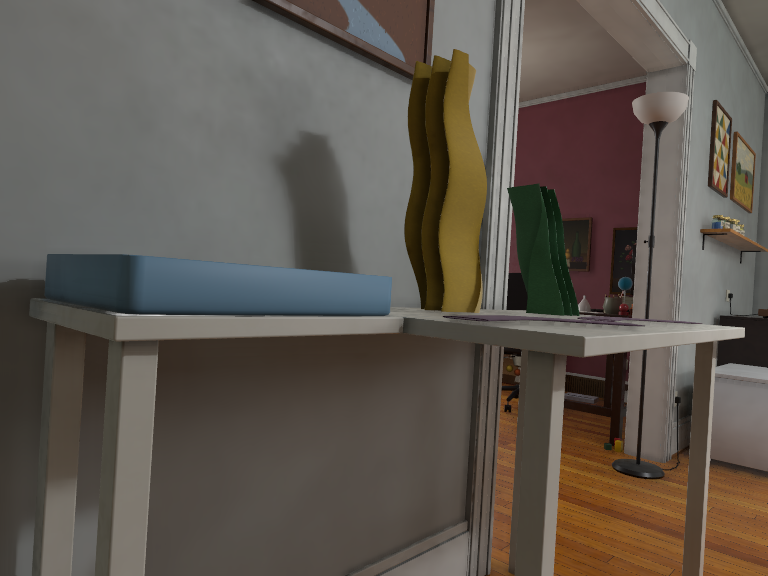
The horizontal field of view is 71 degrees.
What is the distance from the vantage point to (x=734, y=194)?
3848 millimetres

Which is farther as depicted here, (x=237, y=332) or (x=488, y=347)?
(x=488, y=347)

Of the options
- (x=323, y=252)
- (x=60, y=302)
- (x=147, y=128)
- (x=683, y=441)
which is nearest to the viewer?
(x=60, y=302)

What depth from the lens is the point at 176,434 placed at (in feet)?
3.00

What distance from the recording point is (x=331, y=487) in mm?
1178

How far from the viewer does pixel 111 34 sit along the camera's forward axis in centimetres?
81.3

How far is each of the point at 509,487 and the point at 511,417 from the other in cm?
141.3

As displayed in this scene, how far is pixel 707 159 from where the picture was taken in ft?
10.94

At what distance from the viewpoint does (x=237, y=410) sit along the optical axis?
1.00 metres

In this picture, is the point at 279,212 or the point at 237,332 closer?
the point at 237,332

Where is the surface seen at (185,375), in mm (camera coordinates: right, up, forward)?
(-340, -150, 922)

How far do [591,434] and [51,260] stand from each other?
3361 mm

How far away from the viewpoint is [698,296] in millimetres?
3322

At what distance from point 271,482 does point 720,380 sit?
2722mm

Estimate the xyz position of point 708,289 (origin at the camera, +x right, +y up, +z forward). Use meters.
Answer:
(2.104, -0.010, 3.493)

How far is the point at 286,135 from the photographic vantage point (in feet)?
3.45

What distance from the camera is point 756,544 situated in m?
1.95

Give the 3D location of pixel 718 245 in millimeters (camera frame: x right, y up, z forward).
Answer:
(2259, 287, 3637)

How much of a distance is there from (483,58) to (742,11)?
299.5 centimetres

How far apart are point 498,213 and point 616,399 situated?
2.07 metres

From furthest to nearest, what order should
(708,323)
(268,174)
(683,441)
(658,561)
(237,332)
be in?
(708,323)
(683,441)
(658,561)
(268,174)
(237,332)

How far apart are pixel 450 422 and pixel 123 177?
103.4cm

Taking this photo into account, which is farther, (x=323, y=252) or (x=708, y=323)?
(x=708, y=323)
